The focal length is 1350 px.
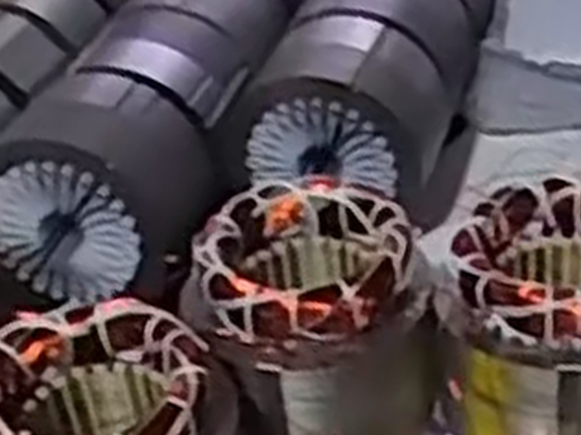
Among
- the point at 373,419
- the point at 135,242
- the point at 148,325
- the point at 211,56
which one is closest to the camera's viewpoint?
the point at 148,325

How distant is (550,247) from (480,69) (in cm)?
40.3

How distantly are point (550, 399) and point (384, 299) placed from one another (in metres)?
0.115

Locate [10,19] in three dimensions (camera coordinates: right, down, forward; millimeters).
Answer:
(-241, -171, 1195)

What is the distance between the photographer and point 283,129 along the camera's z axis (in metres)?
1.059

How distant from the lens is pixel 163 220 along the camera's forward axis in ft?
3.588

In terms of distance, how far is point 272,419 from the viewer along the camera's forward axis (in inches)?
31.40

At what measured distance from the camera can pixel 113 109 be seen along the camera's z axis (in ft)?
3.447

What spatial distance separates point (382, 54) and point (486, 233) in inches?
11.22

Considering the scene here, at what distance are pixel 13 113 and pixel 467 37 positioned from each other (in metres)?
0.403

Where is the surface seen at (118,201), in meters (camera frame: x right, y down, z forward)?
(-0.122, -0.011, 0.983)

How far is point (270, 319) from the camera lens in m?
0.795

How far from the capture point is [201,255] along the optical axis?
820 mm

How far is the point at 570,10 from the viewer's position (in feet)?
3.904

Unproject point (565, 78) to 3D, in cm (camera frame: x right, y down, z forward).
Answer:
(24.3, -12.4, 118.6)

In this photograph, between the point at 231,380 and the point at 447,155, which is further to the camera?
the point at 447,155

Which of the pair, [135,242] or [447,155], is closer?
[135,242]

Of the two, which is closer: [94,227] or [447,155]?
[94,227]

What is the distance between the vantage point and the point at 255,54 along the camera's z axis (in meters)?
1.181

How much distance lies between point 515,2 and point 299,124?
0.912ft

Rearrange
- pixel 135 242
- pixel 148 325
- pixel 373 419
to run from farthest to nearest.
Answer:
pixel 135 242 > pixel 373 419 > pixel 148 325

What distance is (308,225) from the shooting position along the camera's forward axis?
0.880 meters

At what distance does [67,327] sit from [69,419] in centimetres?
6.3
